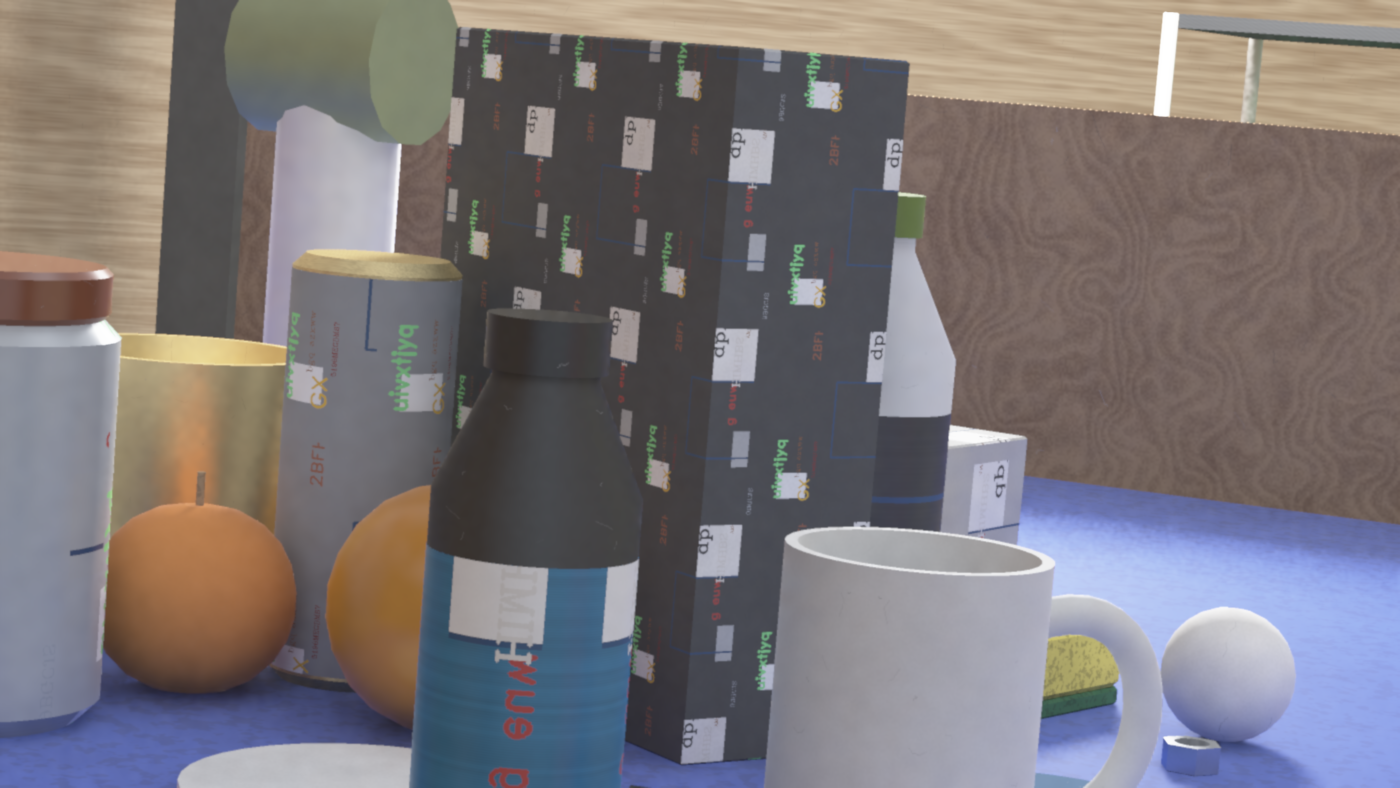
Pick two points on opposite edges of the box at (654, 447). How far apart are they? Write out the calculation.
Real span ≈ 20.7 cm
Opposite edges: (633, 744), (683, 42)
Span in the image = sqrt((683 - 633)^2 + (744 - 42)^2) = 704 px
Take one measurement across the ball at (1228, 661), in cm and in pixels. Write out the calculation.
Real span ≈ 4.2 cm
Opposite edges: (1228, 608), (1228, 741)
Span in the image = 741 - 608 = 133 px
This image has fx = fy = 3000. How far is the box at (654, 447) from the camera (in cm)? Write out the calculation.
Distance from the camera = focal length * real span / span in the image = 3000 * 20.7 / 704 = 88.2 cm
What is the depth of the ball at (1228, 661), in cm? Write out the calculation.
Distance from the camera = focal length * real span / span in the image = 3000 * 4.2 / 133 = 94.7 cm
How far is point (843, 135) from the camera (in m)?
0.868
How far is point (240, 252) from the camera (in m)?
1.755
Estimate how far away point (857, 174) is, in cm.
87.3
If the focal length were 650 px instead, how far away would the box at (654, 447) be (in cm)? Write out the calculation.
Distance from the camera = focal length * real span / span in the image = 650 * 20.7 / 704 = 19.1 cm
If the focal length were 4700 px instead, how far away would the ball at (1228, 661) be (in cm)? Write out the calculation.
Distance from the camera = focal length * real span / span in the image = 4700 * 4.2 / 133 = 148.4 cm
